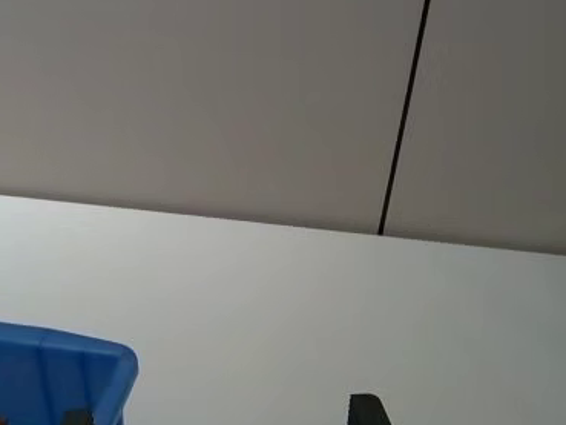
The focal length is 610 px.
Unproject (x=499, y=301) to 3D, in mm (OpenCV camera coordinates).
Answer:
(161, 68, 473)

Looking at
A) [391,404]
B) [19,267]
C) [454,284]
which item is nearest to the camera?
[391,404]

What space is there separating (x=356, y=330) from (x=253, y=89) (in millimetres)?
208

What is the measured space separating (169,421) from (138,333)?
8.0 cm

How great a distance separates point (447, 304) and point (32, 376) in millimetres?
302

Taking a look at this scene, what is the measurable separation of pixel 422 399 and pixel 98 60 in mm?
355

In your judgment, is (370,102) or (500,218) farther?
(500,218)

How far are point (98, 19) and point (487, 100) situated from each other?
307 millimetres

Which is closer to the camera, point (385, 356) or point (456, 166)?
point (385, 356)

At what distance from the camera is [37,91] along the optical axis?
0.51 m

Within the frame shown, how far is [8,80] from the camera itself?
19.69 inches

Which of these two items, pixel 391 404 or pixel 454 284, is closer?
pixel 391 404

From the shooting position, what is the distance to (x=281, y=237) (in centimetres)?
52.2

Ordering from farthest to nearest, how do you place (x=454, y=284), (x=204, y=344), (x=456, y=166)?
(x=456, y=166)
(x=454, y=284)
(x=204, y=344)

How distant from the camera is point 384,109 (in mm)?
500

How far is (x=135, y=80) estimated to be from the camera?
1.632ft

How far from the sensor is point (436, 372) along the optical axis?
0.40 metres

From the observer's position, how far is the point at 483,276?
0.50m

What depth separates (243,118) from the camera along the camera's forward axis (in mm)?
509

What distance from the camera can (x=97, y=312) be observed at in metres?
0.42

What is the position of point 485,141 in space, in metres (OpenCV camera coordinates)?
(0.159, -0.055, 0.509)

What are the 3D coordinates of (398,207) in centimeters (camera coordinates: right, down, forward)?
(9.8, -0.3, 54.3)

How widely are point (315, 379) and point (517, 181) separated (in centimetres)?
25.5
